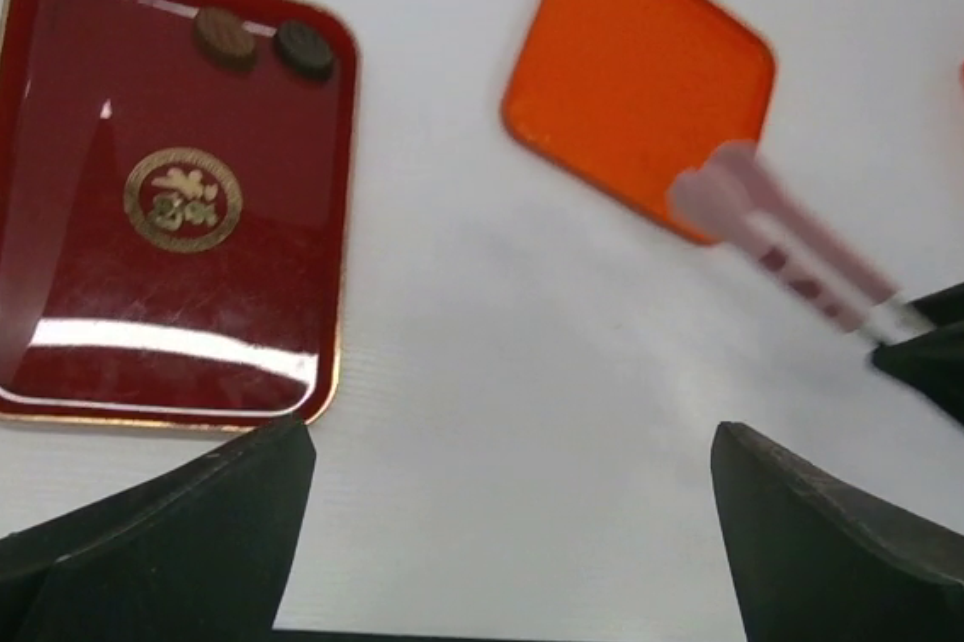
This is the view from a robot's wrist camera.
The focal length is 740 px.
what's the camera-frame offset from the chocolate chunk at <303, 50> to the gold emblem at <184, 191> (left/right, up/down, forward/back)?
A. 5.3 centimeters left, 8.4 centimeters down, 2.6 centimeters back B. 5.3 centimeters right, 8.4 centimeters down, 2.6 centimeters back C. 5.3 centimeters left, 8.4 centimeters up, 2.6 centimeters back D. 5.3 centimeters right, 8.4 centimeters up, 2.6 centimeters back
A

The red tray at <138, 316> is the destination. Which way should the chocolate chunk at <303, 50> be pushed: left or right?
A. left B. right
A

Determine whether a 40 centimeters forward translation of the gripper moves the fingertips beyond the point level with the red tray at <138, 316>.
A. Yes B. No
A

